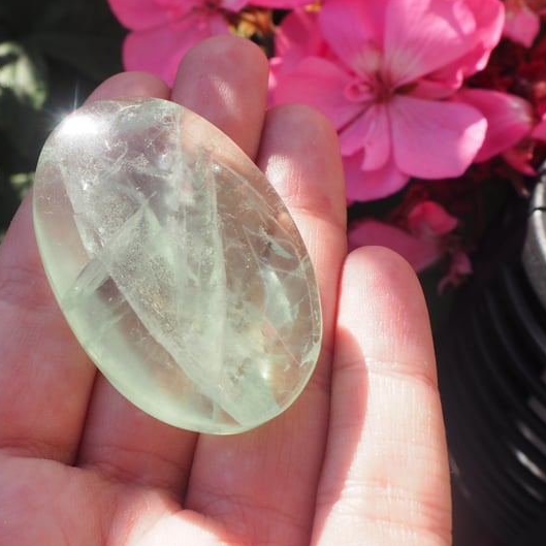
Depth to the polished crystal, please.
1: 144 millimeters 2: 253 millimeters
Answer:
2
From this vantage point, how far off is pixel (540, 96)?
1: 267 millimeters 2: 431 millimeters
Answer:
1
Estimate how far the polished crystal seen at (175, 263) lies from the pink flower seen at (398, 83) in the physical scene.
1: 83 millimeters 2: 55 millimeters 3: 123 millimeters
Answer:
2
